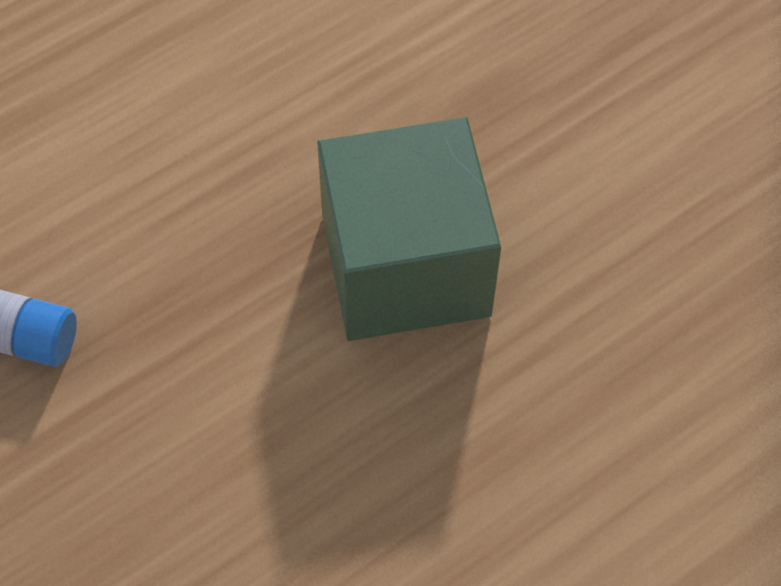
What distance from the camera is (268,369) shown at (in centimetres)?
42.3

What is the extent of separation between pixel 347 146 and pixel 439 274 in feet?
0.137

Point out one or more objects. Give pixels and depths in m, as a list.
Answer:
- block [408, 228]: 0.397 m

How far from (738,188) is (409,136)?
105 millimetres

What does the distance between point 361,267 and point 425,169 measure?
33mm

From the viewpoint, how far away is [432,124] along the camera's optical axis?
1.351 feet

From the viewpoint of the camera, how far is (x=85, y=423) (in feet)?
1.363

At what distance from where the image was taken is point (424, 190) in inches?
15.84

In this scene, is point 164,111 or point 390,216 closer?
point 390,216

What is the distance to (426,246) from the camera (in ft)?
1.294

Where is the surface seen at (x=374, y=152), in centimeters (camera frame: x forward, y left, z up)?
(40.8, 0.4, 3.7)

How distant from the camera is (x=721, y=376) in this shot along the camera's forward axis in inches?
16.64

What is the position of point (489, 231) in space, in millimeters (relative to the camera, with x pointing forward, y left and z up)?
(397, -25, 16)

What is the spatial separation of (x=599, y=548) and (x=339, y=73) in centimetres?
16.4

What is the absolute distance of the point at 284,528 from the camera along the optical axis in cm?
40.2

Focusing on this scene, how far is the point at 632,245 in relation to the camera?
442 millimetres

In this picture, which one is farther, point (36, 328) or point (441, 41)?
point (441, 41)
